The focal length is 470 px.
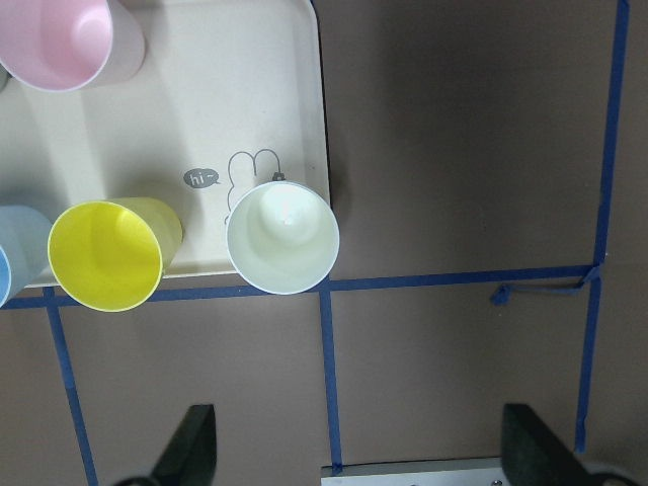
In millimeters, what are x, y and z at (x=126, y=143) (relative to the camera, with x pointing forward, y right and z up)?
(376, -161, 82)

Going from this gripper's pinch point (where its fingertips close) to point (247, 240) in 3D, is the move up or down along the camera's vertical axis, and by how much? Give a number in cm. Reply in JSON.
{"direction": "up", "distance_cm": 6.1}

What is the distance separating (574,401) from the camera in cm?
44.8

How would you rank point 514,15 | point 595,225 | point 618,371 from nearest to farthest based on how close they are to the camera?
point 514,15 < point 595,225 < point 618,371

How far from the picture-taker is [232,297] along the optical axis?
0.416m

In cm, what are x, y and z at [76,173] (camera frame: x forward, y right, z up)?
(38.2, -20.3, 5.8)

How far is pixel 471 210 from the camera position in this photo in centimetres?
39.6

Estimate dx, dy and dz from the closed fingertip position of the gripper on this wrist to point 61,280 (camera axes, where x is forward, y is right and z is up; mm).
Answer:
(158, -192, 33)

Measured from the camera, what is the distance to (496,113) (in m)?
0.374

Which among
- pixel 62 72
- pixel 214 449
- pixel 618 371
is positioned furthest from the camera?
pixel 618 371

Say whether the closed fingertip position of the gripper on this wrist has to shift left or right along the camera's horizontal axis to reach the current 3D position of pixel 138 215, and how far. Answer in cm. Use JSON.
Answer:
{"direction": "left", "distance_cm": 13.6}

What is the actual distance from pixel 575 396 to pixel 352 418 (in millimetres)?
213

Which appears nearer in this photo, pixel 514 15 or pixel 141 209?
pixel 141 209

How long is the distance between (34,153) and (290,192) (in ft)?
0.679

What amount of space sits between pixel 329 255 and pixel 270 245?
8.1cm

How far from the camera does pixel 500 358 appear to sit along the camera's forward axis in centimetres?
43.5

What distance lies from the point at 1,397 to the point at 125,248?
0.210 m

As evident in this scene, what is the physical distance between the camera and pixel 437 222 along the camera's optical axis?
39.9cm

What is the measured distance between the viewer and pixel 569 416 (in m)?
0.453

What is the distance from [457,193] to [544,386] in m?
0.207

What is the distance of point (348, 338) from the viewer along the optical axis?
429 millimetres

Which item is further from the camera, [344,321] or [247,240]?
[344,321]

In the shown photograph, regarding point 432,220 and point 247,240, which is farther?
point 432,220

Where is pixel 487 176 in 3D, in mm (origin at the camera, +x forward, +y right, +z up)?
(388, 133, 57)

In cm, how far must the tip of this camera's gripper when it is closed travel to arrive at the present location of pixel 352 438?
32.6

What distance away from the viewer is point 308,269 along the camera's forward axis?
0.344 meters

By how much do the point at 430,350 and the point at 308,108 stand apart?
0.241 meters
